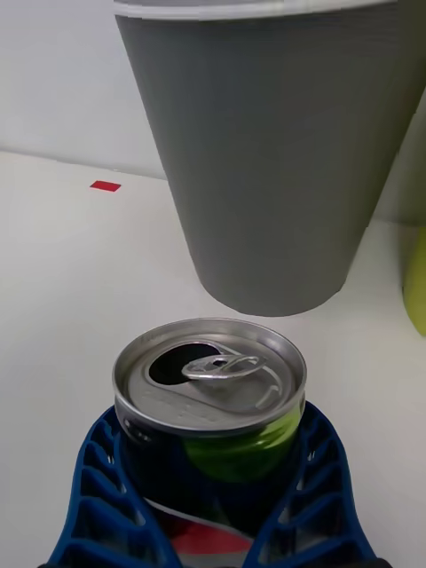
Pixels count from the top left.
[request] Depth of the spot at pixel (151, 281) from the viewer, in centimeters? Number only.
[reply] 36.1
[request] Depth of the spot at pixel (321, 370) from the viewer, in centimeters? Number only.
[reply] 27.6
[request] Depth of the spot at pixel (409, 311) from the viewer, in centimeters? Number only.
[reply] 30.0
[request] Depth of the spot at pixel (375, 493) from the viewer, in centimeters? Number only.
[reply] 21.7
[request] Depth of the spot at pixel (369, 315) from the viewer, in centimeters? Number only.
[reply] 30.7
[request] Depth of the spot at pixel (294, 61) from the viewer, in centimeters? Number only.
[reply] 14.8
